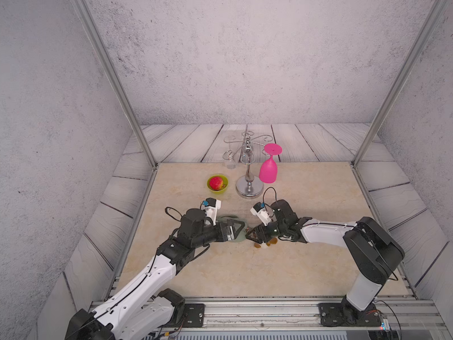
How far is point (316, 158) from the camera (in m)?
1.264
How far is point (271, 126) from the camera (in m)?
1.086
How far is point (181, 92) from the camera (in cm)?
95.7
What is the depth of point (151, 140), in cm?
115.2
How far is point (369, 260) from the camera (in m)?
0.468
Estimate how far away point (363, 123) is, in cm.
107.5
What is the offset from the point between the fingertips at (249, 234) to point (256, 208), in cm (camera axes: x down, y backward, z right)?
-11.6, 4.8, 2.7
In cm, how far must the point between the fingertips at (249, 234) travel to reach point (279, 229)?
15.4
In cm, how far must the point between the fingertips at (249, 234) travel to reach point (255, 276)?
16.0
